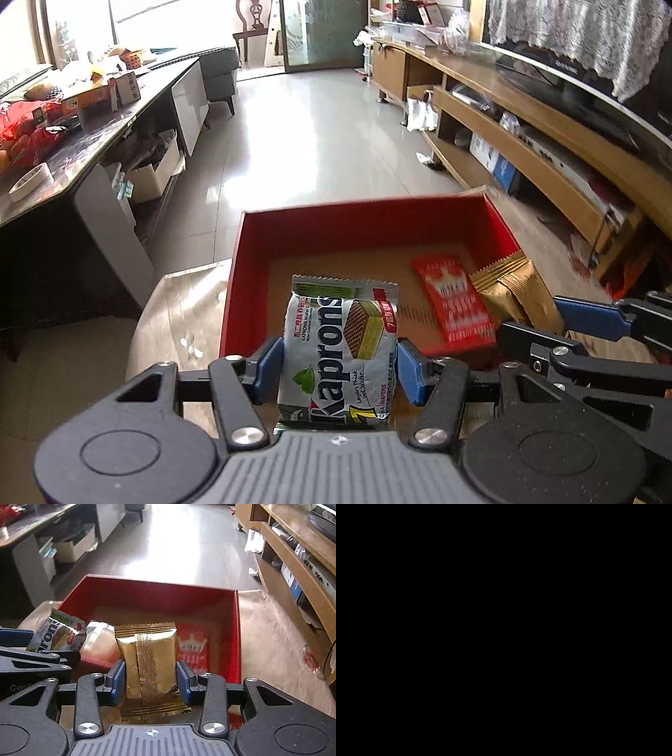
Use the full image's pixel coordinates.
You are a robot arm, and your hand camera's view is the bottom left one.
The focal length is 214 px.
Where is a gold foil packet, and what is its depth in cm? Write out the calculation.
Location: (148, 660)
Edges: (147, 624), (155, 717)
Apparent size = √((155 - 147)² + (717 - 624)²) = 93 px
Actual size ≈ 6.1 cm
Distance = focal length × actual size / apparent size = 214 × 6.1 / 93 = 14.0 cm
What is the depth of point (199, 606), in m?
0.35
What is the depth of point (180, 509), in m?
1.91
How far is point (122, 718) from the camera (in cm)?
12.3
